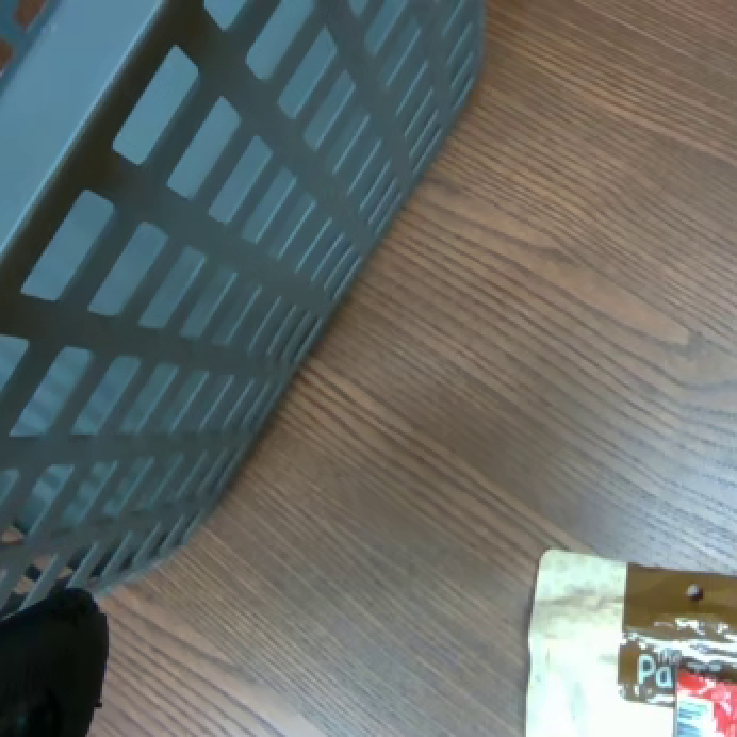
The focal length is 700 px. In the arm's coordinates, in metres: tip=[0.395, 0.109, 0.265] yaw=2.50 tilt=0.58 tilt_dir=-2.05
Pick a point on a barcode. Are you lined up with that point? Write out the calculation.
Barcode: at (695, 721)
Going straight down, the gripper lands at: (516, 509)
Gap right in the image ~ 0.082 m
Gap up in the image ~ -0.091 m
Image right, in the arm's axes = (cos(yaw), sin(yaw)) = (cos(2.50), sin(2.50)) = (-0.801, 0.598)
Image up, in the arm's axes = (-sin(yaw), cos(yaw)) = (-0.598, -0.801)
Move = gap right * image right + gap up * image up = 0.082 * (-0.801, 0.598) + (-0.091) * (-0.598, -0.801) = (-0.011, 0.122) m
New position = tip + move = (0.395, 0.109) + (-0.011, 0.122) = (0.384, 0.231) m
Distance to move = sqrt((-0.011)**2 + 0.122**2) = 0.122 m
Lined up (within 0.02 m)? 0.122 >= 0.02, so no
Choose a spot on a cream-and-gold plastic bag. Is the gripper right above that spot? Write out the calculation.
Cream-and-gold plastic bag: at (633, 620)
Going straight down, the gripper lands at: (516, 509)
Gap right in the image ~ 0.058 m
Gap up in the image ~ -0.052 m
Image right, in the arm's axes = (cos(yaw), sin(yaw)) = (cos(2.50), sin(2.50)) = (-0.801, 0.598)
Image up, in the arm's axes = (-sin(yaw), cos(yaw)) = (-0.598, -0.801)
Move = gap right * image right + gap up * image up = 0.058 * (-0.801, 0.598) + (-0.052) * (-0.598, -0.801) = (-0.015, 0.076) m
New position = tip + move = (0.395, 0.109) + (-0.015, 0.076) = (0.380, 0.185) m
Distance to move = sqrt((-0.015)**2 + 0.076**2) = 0.077 m
Lined up (within 0.02 m)? 0.077 >= 0.02, so no
